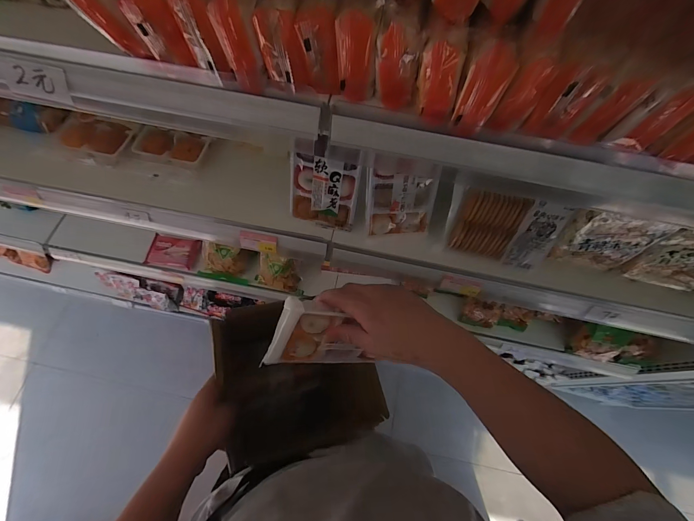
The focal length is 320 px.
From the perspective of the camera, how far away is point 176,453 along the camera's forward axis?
409 millimetres

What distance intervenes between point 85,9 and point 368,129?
1.063 feet

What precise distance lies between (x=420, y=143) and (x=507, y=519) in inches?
64.78

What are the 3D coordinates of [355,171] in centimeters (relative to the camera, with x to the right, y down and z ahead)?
(1.3, -14.2, 51.6)

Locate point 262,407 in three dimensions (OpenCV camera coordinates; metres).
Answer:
(-0.173, 0.301, 0.661)

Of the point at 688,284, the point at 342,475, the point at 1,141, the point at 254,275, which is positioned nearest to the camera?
the point at 342,475

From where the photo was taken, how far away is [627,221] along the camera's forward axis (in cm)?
45.6

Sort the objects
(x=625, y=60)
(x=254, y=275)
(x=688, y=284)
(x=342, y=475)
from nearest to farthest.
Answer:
1. (x=625, y=60)
2. (x=342, y=475)
3. (x=688, y=284)
4. (x=254, y=275)

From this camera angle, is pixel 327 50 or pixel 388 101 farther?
pixel 388 101

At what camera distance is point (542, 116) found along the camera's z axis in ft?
0.908

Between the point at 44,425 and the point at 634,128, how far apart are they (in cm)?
205.9

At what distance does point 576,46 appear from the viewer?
246mm

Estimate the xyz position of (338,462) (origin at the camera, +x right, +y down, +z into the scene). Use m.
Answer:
(-0.010, 0.259, 0.414)

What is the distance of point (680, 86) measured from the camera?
0.229 meters

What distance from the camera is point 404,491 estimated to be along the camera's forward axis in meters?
0.348

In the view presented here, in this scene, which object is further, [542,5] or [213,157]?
[213,157]

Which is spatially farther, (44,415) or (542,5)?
(44,415)

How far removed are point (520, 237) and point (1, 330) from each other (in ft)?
7.100

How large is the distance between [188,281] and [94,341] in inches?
37.68

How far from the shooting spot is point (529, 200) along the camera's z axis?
0.487m

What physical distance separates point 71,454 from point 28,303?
724mm

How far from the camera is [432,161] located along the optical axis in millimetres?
499

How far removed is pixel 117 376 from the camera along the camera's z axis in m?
1.544
